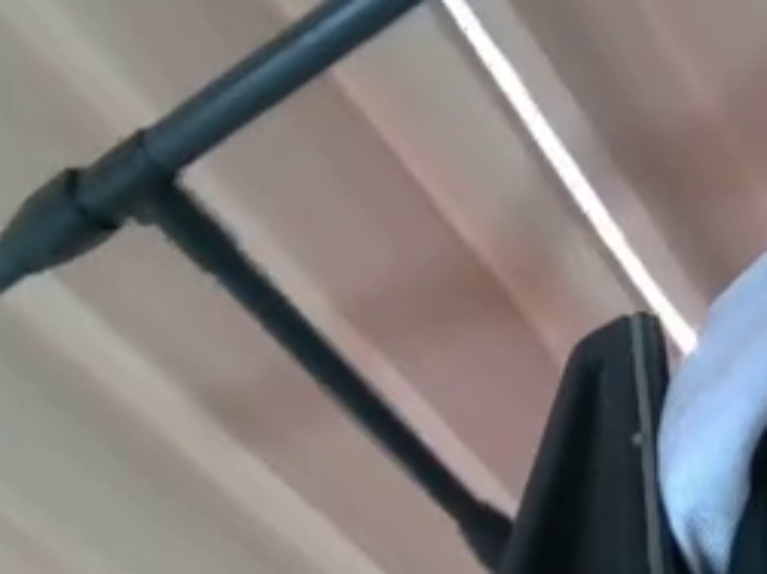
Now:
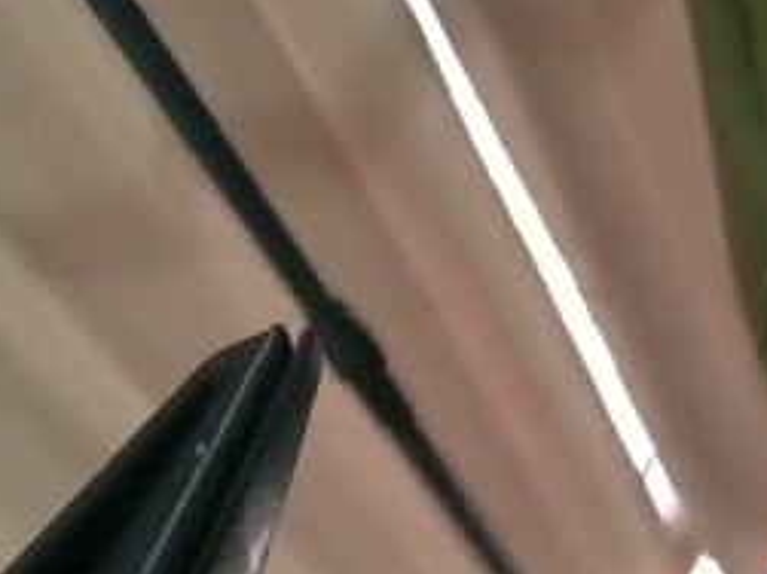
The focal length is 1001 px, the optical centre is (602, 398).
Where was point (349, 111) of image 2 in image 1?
[506, 267]
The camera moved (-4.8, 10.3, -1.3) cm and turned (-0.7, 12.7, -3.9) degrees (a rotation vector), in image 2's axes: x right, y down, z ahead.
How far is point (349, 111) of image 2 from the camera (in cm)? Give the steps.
Same point in image 1: (506, 267)
Lens distortion: small
Corrected for the turn = (506, 267) rotated by (0.7, -12.7, 3.9) degrees = (283, 234)
Shift in y = 234 - 111 = 123 px
Pixels from centre = 234 - 398 = -164 px
Depth = (focal length × move down - pixels from centre × move ahead) / shift = (1001 × 10.3 - (-164) × (-1.3)) / 123 = (10310.3 - 213.2) / 123 = 10097.1 / 123 = 82.1 cm
